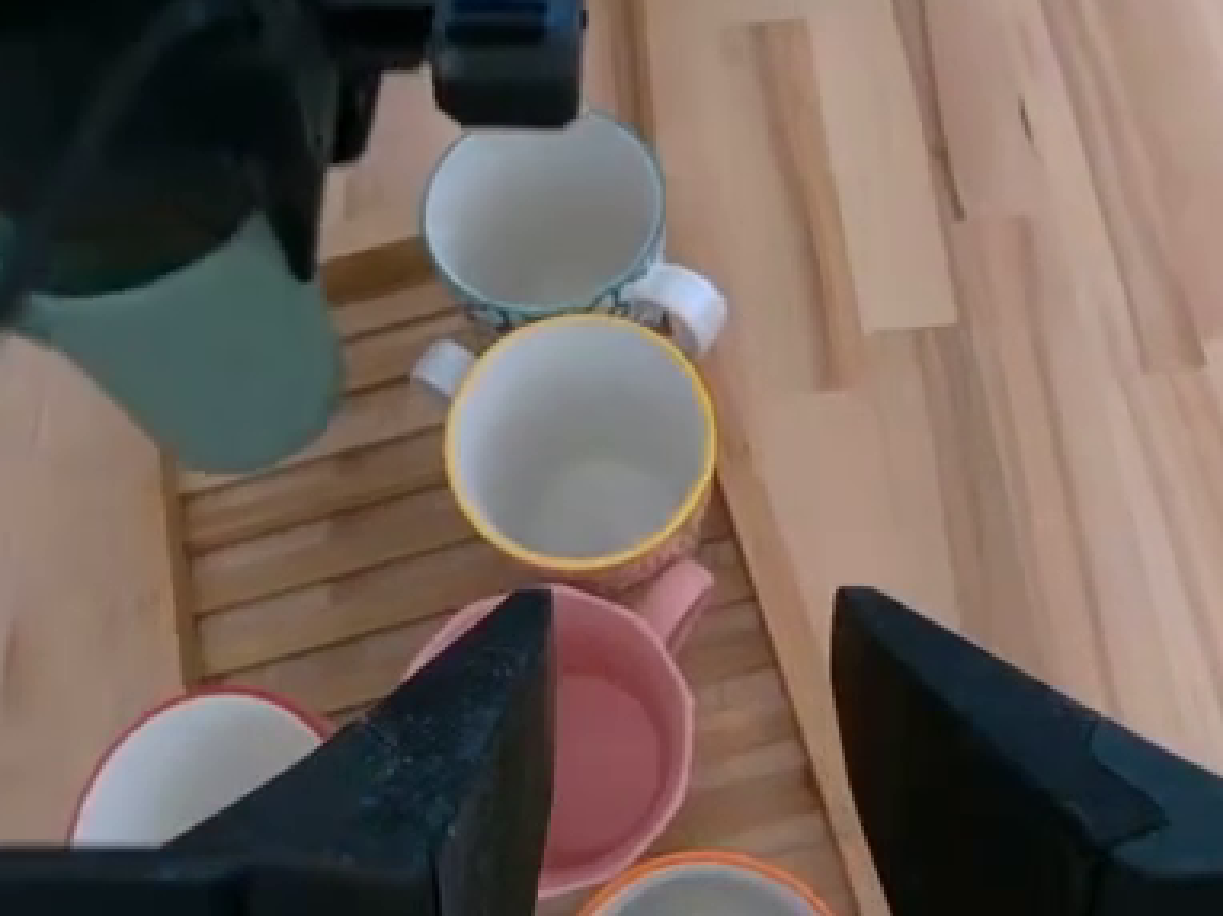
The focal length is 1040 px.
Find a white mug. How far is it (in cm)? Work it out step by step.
Location: (212, 744)
Edges: (71, 831), (284, 700)
Size in the image = sqrt((284 - 71)^2 + (831 - 700)^2) = 250 px
Physical size: about 7.0 cm
Distance from the camera = focal length * physical size / size in the image = 1040 * 7.0 / 250 = 29.1 cm
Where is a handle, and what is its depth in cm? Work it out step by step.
Location: (673, 286)
Edges: (648, 269), (718, 335)
Size in the image = sqrt((718 - 648)^2 + (335 - 269)^2) = 96 px
Physical size: about 3.3 cm
Distance from the camera = focal length * physical size / size in the image = 1040 * 3.3 / 96 = 35.8 cm
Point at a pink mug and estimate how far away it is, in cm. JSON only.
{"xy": [603, 744], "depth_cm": 38.6}
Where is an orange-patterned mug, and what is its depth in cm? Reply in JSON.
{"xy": [584, 443], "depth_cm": 40.4}
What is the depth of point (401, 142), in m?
0.511
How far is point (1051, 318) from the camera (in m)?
0.447
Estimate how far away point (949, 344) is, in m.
0.446
